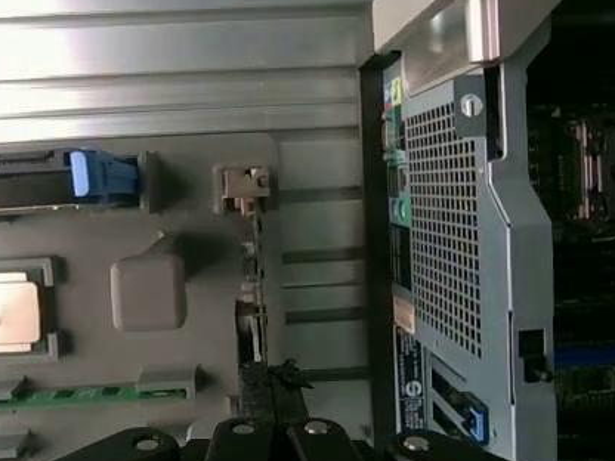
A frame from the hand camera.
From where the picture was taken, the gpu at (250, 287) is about 31 cm away.
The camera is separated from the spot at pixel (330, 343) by 39 cm.
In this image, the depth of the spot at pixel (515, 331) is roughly 23 cm.
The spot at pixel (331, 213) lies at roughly 39 cm from the camera.
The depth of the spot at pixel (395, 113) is 35 cm.
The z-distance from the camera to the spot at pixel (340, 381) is 39 cm.
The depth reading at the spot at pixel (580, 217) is 39 cm.
